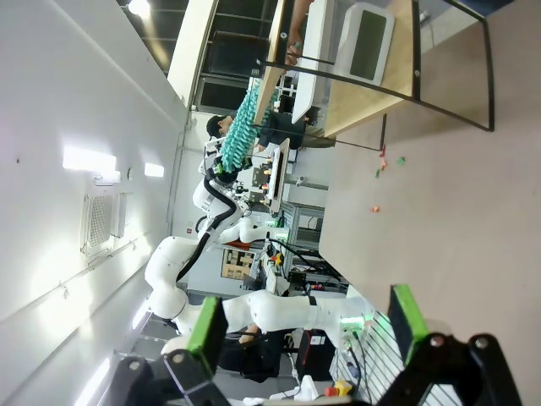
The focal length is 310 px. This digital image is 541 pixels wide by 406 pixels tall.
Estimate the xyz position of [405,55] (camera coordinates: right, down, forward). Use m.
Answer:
(0.187, -0.214, 0.358)

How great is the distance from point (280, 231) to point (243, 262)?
1.09 meters

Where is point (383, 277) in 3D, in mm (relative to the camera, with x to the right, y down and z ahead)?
(257, 157, 656)

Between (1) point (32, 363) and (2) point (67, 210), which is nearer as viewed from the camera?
(1) point (32, 363)

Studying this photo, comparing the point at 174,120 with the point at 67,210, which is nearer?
the point at 67,210

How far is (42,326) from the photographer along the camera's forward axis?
1771 millimetres

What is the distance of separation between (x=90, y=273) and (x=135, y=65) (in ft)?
7.50

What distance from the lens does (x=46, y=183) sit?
183.7 centimetres

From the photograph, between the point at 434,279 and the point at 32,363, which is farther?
the point at 32,363

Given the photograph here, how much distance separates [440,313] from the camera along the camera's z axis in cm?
43.6

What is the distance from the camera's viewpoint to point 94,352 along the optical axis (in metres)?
2.73

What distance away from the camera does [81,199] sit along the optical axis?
2.42 m

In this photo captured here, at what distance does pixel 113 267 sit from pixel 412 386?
3725 mm

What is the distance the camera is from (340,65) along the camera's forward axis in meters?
0.43

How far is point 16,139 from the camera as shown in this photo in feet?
4.59

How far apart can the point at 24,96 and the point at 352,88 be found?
1.97 m

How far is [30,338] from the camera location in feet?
5.25

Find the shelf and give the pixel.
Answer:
(372, 92)
